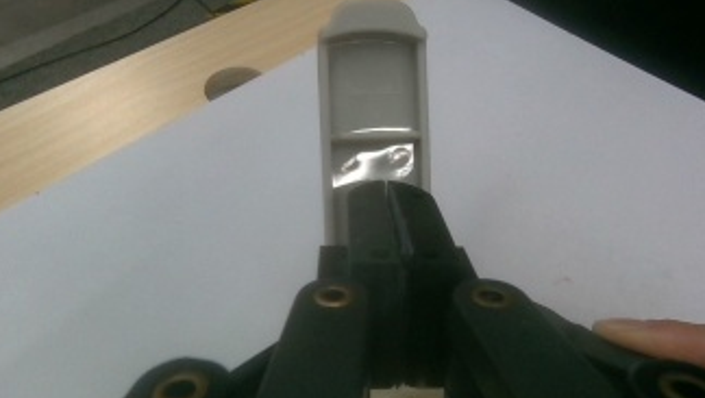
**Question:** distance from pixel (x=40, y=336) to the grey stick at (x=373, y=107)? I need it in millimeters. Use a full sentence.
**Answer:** The straight-line distance between pixel (x=40, y=336) and the grey stick at (x=373, y=107) is 190 millimetres.

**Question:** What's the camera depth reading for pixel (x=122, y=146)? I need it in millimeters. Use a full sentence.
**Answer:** The image puts pixel (x=122, y=146) at a depth of 314 millimetres.

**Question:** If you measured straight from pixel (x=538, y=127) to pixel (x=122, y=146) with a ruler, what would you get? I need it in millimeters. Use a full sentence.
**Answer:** Measured point to point, pixel (x=538, y=127) and pixel (x=122, y=146) are 289 millimetres apart.

